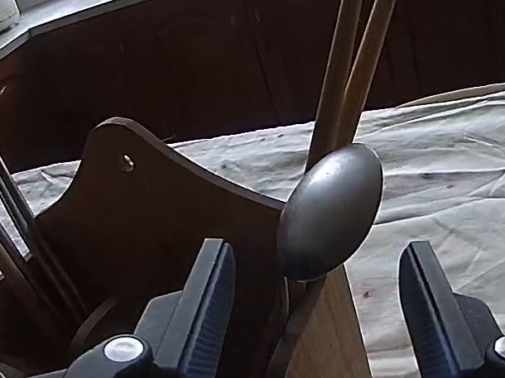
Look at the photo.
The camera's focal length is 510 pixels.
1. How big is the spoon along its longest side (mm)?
My estimate is 36 mm.
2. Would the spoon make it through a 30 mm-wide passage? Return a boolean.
true
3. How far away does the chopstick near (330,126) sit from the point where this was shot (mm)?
I'd estimate 137 mm.
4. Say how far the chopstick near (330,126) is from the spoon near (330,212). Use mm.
Somewhere around 33 mm.
